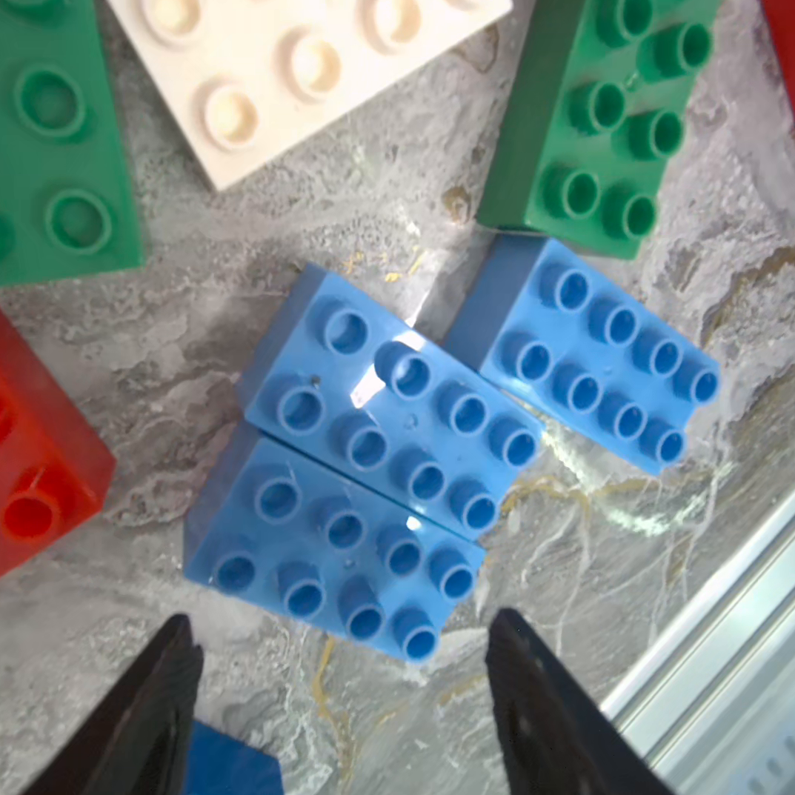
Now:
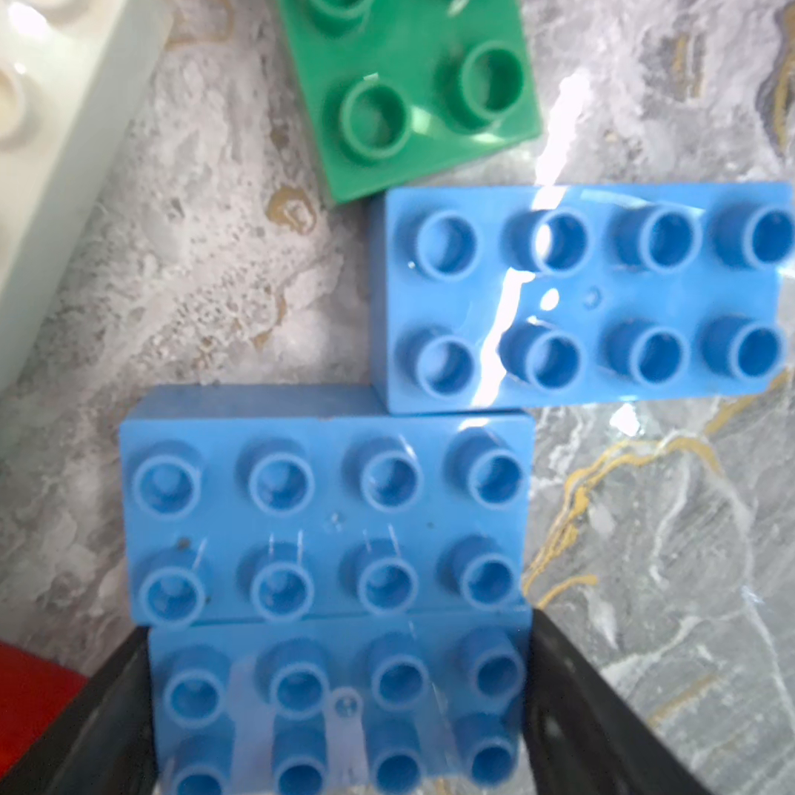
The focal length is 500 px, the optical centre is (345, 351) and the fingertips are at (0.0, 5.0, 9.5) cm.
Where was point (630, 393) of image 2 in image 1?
[601, 436]
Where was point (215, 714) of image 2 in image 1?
[285, 519]
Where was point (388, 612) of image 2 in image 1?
[417, 502]
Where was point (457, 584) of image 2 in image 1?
[459, 507]
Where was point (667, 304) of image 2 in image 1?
[639, 395]
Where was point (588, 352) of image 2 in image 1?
[599, 398]
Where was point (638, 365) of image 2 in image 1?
[619, 420]
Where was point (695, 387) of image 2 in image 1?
[630, 453]
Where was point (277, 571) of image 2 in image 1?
[371, 433]
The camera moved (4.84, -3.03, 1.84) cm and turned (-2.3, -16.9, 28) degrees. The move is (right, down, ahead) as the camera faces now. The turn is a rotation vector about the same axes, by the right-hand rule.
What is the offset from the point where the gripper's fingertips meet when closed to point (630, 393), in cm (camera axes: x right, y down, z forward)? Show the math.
Match in image 1: (601, 436)
Lens distortion: small
With the camera's turn undone = (601, 436) rotated by (2.3, 16.9, -28) degrees = (830, 232)
Disparity in x = 830 - 630 = 200 px
Pixels from centre = 830 - 345 = 485 px
Depth = (focal length * move right - pixels from centre * move ahead) / disparity = (500 * 4.84 - 485 * 1.84) / 200 = (2420 - 892.4) / 200 = 1527.6 / 200 = 7.6 cm
Right of the camera = (x - centre x) * depth / focal length = (630 - 345) * 7.6 / 500 = 4.3 cm
Down from the camera = (y - centre y) * depth / focal length = (393 - 351) * 7.6 / 500 = 0.6 cm
Offset = (right, down, depth) - fingertips = (4.3, 0.6, 7.6) - (0.0, 5.0, 9.5) = (4.3, -4.4, -1.9) cm
Between the fingers? no
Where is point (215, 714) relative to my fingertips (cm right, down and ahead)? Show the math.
Match in image 1: (285, 519)
Lens distortion: small
With the camera's turn undone = (285, 519) rotated by (2.3, 16.9, -28) degrees = (511, 475)
Disparity in x = 511 - 215 = 296 px
Pixels from centre = 511 - 345 = 166 px
Depth = (focal length * move right - pixels from centre * move ahead) / disparity = (500 * 4.84 - 166 * 1.84) / 296 = (2420 - 305.44) / 296 = 2114.56 / 296 = 7.1 cm
Right of the camera ~ -1.9 cm
Down from the camera ~ 4.9 cm
Offset = (right, down, depth) - fingertips = (-1.9, 4.9, 7.1) - (0.0, 5.0, 9.5) = (-1.9, -0.1, -2.4) cm
Between the fingers? maybe
